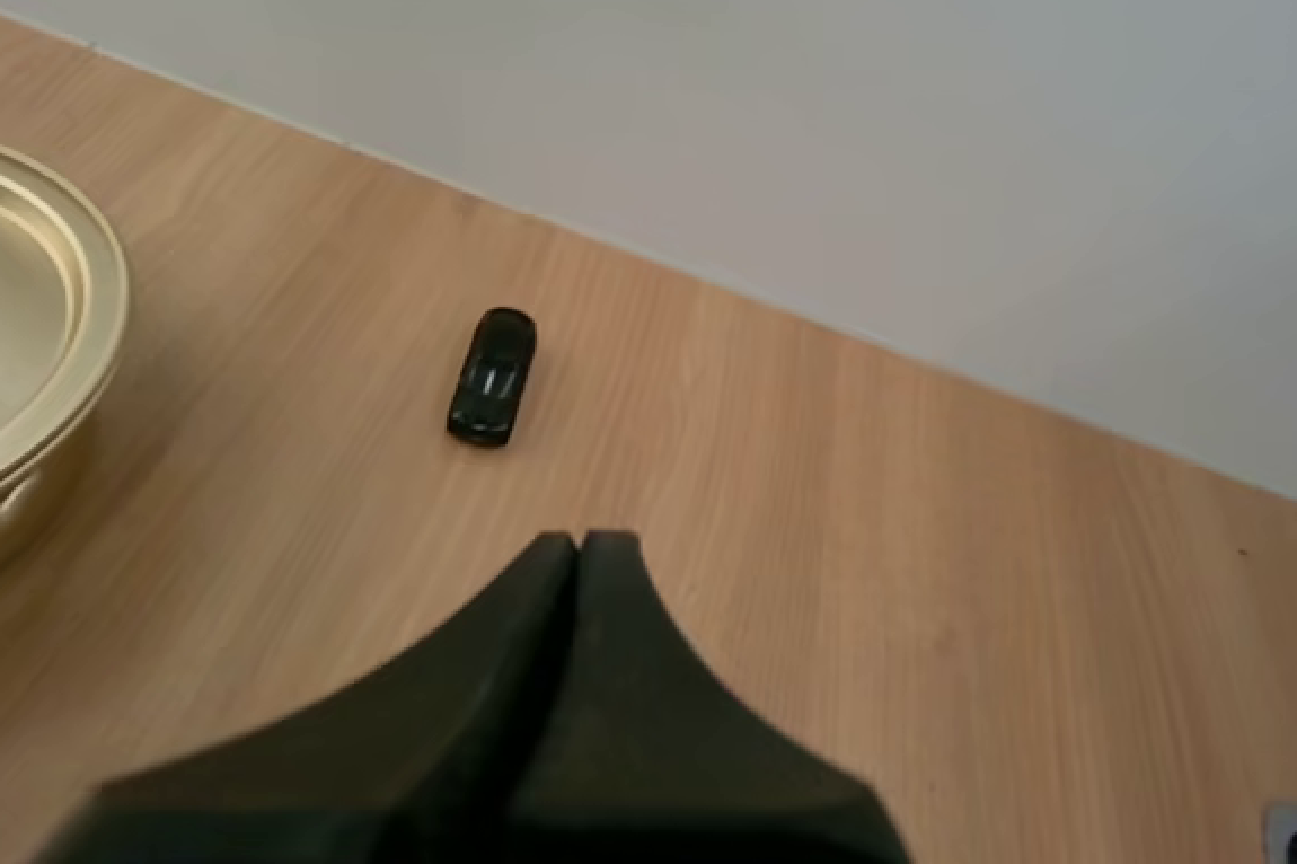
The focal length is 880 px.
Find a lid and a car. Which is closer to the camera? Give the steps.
Lid: at (39, 256), depth ≈ 27.9 cm
Car: at (506, 334), depth ≈ 38.5 cm
Comparison: 27.9 < 38.5
Closer to the camera: lid
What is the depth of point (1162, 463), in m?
0.50
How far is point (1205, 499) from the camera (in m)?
0.49
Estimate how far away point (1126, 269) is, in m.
0.43
